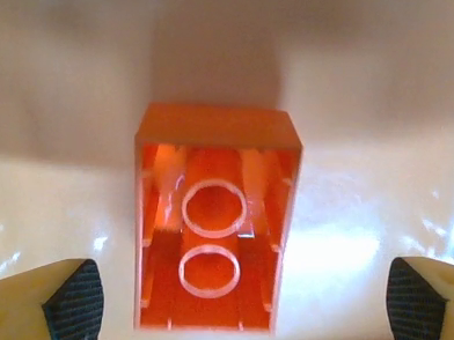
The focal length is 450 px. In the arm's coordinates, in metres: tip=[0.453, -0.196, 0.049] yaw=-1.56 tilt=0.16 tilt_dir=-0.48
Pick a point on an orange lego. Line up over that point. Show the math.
Orange lego: at (217, 168)
Spot straight below the gripper: (242, 263)
Gap right in the picture: about -0.005 m
Gap up in the picture: about 0.023 m
Picture right, in the arm's axes = (cos(yaw), sin(yaw)) = (cos(-1.56), sin(-1.56)) = (0.011, -1.000)
Picture up, in the arm's axes = (-sin(yaw), cos(yaw)) = (1.000, 0.011)
Move = gap right * picture right + gap up * picture up = -0.005 * (0.011, -1.000) + 0.023 * (1.000, 0.011) = (0.023, 0.005) m
New position = tip + move = (0.453, -0.196) + (0.023, 0.005) = (0.476, -0.191) m
Distance to move = sqrt(0.023^2 + 0.005^2) = 0.024 m
Already lined up (within 0.02 m)? 0.024 >= 0.02, so no
